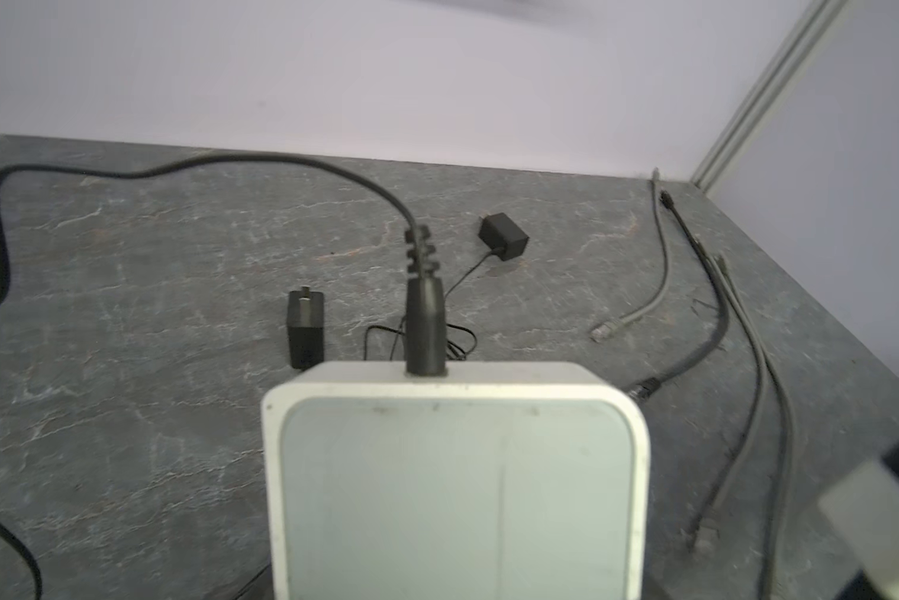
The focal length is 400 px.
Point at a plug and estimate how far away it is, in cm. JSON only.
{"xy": [426, 309], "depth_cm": 7.9}
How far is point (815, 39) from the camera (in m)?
0.616
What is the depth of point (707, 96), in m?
0.669
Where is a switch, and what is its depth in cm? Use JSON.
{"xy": [453, 522], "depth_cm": 7.2}
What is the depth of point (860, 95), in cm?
58.3
